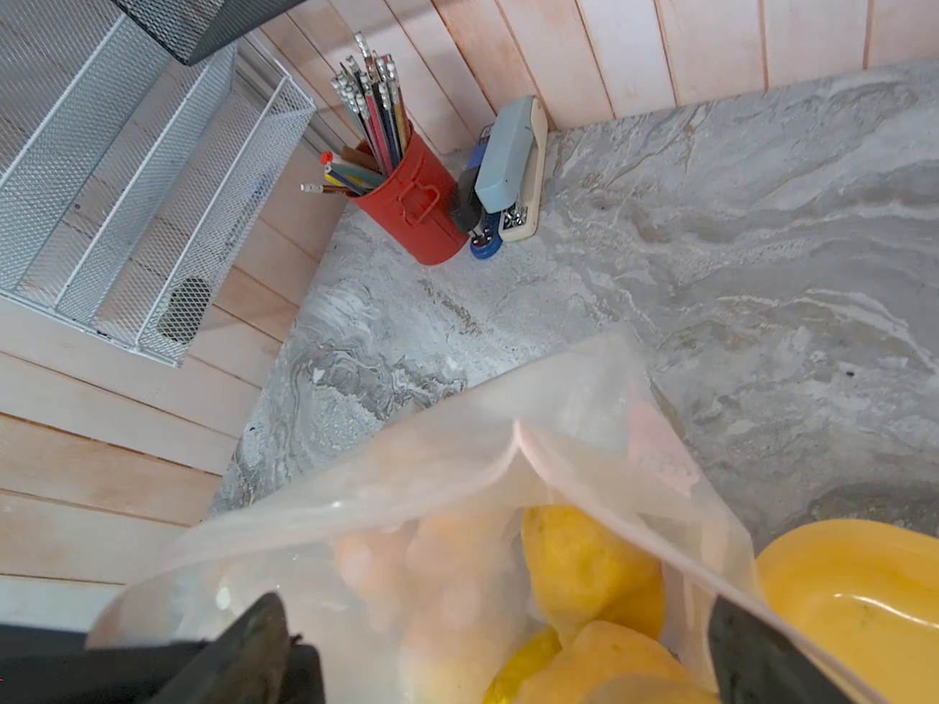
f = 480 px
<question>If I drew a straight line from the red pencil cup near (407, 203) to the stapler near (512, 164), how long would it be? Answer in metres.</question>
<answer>0.111 m</answer>
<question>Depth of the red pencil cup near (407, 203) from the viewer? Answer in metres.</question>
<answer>0.485 m</answer>
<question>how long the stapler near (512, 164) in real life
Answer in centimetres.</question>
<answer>14.2 cm</answer>
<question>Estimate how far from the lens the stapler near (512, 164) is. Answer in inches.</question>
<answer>18.7 in</answer>
